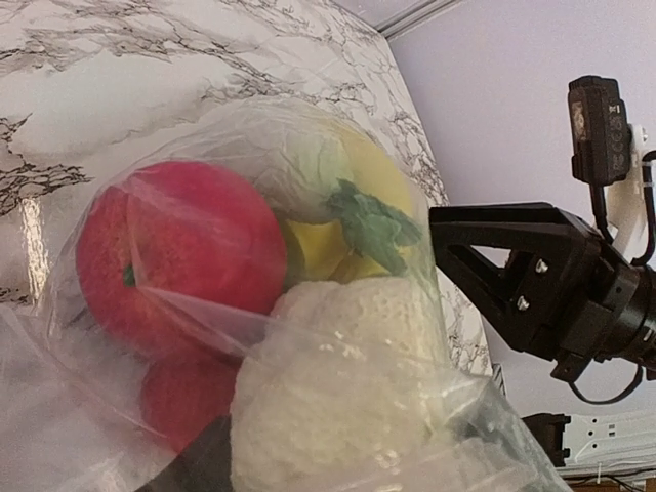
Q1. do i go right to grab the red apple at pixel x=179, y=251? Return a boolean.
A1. False

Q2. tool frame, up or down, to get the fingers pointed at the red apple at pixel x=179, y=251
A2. up

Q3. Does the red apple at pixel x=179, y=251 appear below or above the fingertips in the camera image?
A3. Above

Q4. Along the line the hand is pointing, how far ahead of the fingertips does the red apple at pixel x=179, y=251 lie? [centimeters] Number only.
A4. 6.0

